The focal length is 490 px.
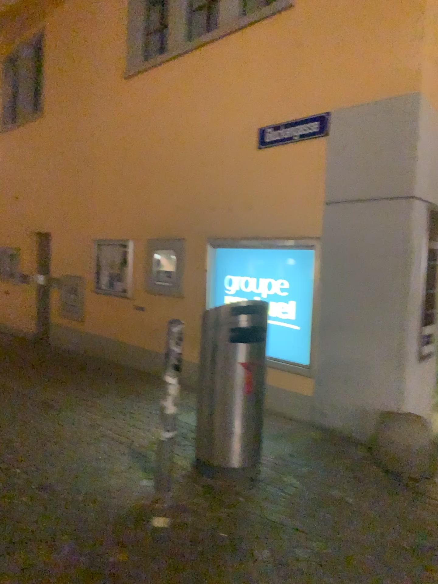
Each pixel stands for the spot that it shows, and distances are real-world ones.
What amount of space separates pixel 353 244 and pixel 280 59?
202 centimetres

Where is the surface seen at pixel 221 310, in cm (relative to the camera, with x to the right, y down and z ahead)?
(2, 17, 341)

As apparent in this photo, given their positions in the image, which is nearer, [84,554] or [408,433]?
[84,554]

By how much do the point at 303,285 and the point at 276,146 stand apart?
1.41 meters

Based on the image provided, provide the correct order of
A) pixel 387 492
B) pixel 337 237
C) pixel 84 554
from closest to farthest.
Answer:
pixel 84 554
pixel 387 492
pixel 337 237

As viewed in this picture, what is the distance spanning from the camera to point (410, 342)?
3.90 m

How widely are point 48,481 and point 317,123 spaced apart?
3.68m

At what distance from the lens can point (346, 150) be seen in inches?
167

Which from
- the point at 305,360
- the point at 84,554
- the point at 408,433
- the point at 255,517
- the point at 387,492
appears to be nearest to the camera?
the point at 84,554

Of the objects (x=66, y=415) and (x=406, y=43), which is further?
(x=66, y=415)

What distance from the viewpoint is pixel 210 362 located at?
3.50 metres

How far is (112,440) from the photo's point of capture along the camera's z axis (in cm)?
411

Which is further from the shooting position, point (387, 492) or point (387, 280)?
point (387, 280)

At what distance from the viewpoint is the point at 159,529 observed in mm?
2773

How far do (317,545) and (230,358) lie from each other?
125cm

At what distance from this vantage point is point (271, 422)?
15.2 ft

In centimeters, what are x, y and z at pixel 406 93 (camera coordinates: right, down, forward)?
(149, -153, 387)

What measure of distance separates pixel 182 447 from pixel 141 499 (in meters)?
0.76

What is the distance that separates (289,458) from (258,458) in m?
0.28

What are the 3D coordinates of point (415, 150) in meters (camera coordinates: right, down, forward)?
(1.54, -1.06, 3.82)

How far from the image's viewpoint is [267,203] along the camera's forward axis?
16.2 ft

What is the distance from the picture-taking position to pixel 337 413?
4.34m

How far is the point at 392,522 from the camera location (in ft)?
9.78
